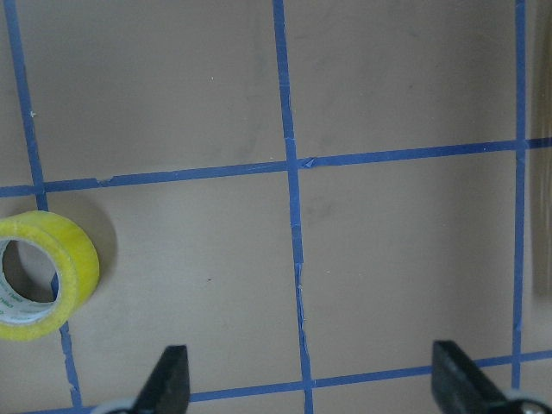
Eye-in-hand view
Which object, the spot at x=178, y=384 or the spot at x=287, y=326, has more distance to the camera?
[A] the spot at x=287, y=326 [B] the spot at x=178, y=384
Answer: [A] the spot at x=287, y=326
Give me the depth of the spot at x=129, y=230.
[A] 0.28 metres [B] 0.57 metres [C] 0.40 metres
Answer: [C] 0.40 metres
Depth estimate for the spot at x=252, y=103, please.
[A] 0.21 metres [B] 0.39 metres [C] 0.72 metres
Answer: [B] 0.39 metres
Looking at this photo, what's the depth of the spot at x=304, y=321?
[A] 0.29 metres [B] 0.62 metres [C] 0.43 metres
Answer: [C] 0.43 metres
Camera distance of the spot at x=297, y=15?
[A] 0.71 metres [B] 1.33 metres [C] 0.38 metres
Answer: [C] 0.38 metres
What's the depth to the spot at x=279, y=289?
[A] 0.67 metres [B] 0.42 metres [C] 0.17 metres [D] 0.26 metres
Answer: [B] 0.42 metres
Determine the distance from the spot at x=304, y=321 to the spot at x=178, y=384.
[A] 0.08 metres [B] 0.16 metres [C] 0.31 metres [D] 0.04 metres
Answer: [C] 0.31 metres
